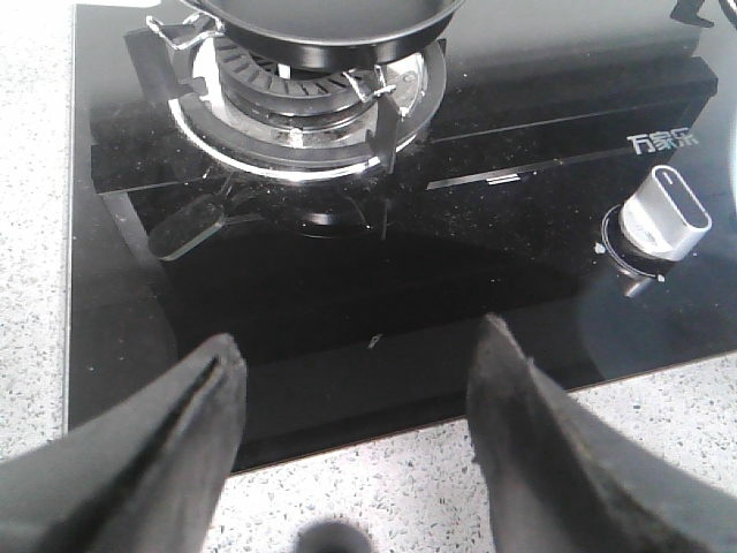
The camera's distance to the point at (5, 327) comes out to 28.4cm.
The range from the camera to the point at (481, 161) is 35.4cm.
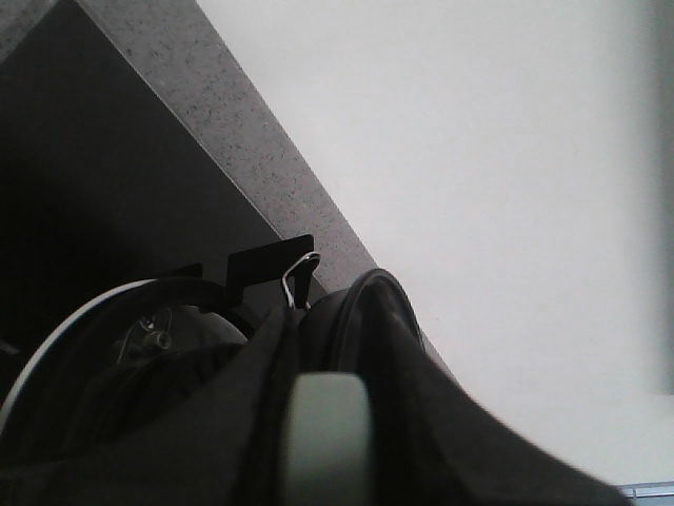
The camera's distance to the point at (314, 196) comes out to 43.5cm.
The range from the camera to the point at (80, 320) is 19.1cm.
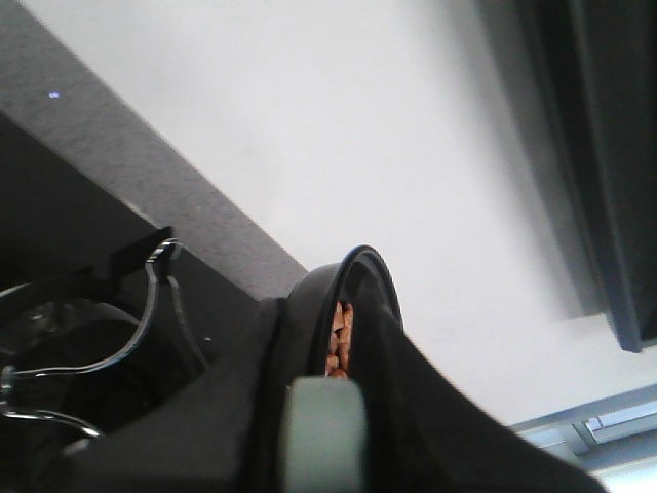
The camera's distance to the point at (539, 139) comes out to 48.8cm.
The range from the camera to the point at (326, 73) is 41.6cm.
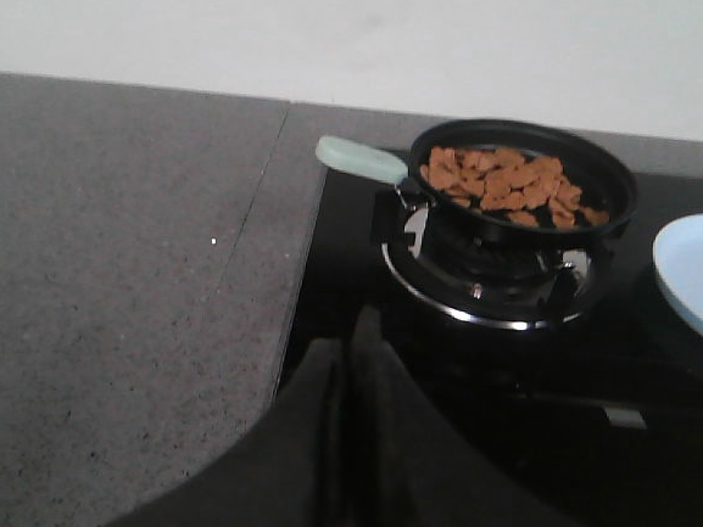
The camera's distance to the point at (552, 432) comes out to 36.2cm.
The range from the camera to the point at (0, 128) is 61.1cm.
